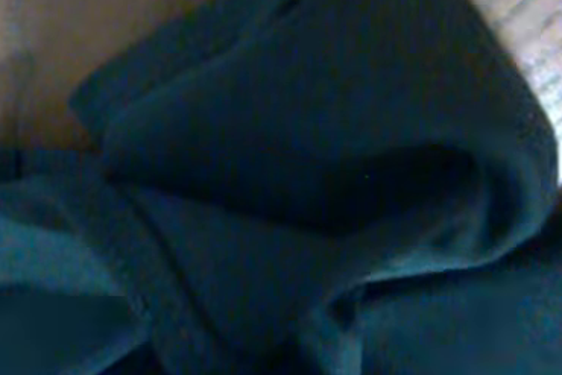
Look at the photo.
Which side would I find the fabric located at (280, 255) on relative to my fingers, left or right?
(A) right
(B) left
A
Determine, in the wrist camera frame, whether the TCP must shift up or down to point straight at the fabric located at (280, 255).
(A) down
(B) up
B
